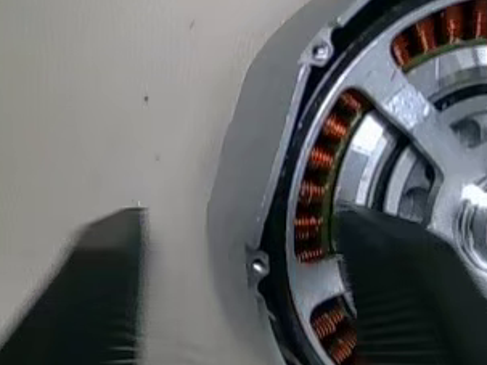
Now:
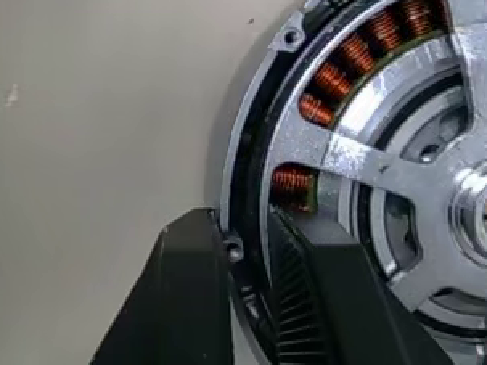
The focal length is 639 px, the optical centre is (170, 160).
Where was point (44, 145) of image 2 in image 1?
out of view
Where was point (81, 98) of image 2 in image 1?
out of view
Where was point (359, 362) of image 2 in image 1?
on the gripper
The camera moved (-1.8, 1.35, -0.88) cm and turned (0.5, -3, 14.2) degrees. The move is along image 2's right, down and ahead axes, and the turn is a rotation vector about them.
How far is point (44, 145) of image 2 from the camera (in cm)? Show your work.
Match in image 1: out of view, so can't triangulate
Depth ≈ 12.1 cm
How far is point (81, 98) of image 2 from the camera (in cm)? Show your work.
Match in image 1: out of view, so can't triangulate
Depth ≈ 12.1 cm
